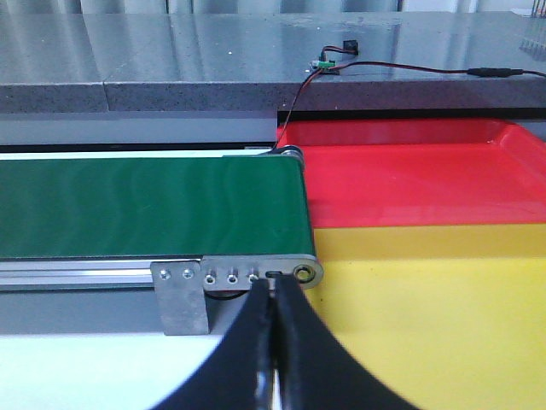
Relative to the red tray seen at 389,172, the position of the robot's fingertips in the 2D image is lower.
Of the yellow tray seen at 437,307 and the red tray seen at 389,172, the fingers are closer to the yellow tray.
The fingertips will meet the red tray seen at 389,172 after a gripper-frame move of 0.141 m right, 0.086 m down and 0.400 m forward.
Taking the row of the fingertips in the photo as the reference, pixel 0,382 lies below it.
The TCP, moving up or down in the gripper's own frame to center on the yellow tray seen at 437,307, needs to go 0.127 m down.
